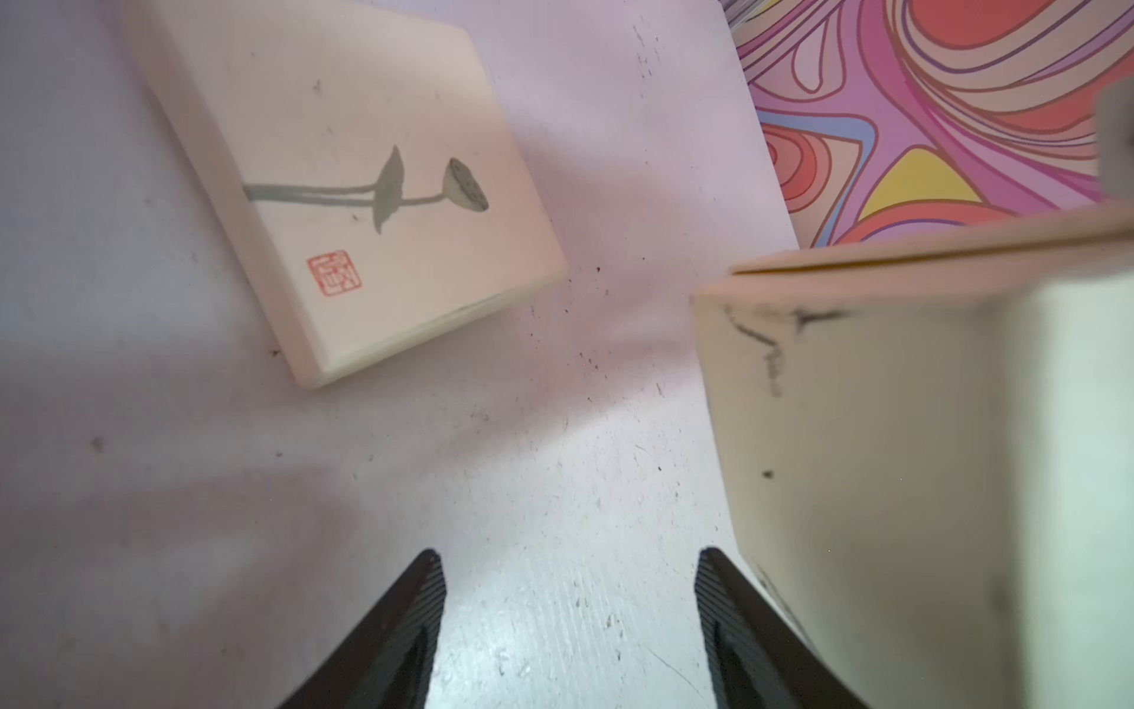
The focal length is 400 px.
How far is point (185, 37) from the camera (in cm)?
8.0
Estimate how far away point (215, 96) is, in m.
0.081
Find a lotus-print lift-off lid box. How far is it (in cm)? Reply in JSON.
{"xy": [332, 107], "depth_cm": 9.8}
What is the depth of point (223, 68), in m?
0.084
